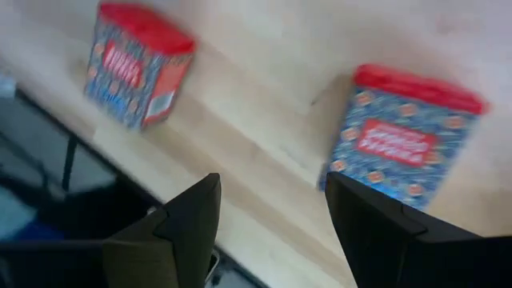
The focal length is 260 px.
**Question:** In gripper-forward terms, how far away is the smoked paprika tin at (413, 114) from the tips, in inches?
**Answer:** 1.4 in

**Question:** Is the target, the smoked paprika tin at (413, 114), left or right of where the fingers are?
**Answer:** right

